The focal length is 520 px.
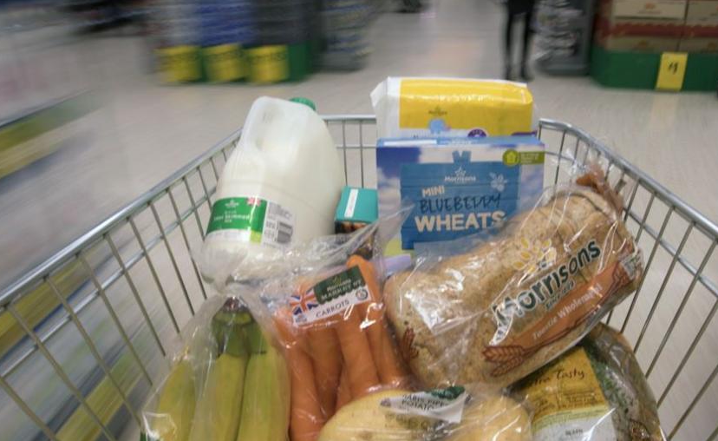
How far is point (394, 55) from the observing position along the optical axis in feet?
15.7

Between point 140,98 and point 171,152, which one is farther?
point 140,98

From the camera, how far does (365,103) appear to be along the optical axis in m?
3.02

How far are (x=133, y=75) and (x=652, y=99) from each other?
142 inches

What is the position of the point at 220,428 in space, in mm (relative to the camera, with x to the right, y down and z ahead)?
(-152, 232, 588)

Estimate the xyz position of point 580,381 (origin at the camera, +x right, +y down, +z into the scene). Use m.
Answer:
(0.27, 0.20, 0.60)

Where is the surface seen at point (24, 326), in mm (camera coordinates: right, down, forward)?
(-315, 102, 530)

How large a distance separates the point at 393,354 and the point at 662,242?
15.4 inches

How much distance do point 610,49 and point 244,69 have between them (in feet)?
8.16

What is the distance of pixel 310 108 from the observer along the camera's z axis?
100 centimetres

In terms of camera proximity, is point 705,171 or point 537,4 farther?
point 537,4

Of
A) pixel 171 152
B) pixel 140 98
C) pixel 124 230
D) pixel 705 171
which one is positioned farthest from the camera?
pixel 140 98

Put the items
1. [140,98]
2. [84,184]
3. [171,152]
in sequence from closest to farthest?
[84,184]
[171,152]
[140,98]

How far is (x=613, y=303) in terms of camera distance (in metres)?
0.66

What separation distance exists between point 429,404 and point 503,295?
17cm

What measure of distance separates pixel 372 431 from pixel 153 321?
77 centimetres

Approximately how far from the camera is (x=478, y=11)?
8311mm

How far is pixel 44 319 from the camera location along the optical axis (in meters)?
0.86

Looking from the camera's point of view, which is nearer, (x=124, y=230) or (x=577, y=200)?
(x=577, y=200)

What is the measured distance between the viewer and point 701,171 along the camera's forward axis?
6.47 feet

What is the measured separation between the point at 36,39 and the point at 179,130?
1.79 metres

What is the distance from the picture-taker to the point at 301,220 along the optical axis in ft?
2.77

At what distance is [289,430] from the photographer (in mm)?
628
